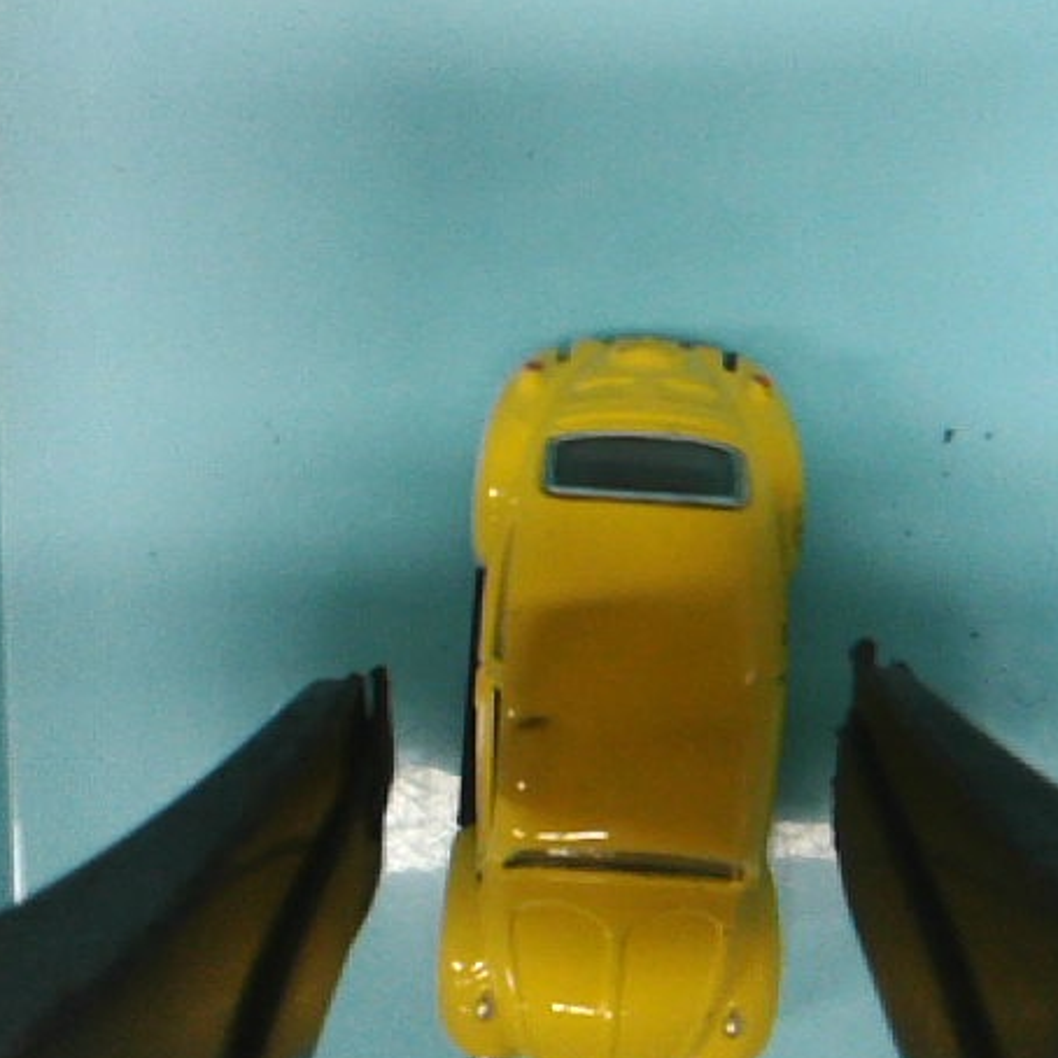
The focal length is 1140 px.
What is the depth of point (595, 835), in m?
0.14
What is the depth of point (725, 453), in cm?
15.1
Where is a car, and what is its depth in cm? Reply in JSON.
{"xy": [609, 924], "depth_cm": 13.7}
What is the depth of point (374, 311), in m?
0.18
